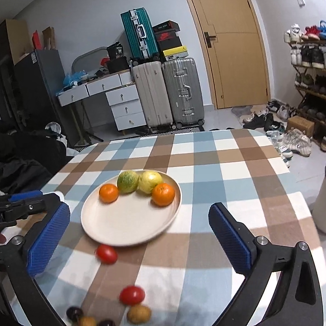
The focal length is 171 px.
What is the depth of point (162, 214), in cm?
29.1
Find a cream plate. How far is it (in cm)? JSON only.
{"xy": [104, 226], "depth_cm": 29.7}
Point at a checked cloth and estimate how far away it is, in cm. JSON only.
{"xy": [228, 160], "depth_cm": 37.9}
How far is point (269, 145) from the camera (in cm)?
37.2
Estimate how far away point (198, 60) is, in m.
1.781
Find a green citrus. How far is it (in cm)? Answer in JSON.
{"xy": [128, 181], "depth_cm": 34.9}
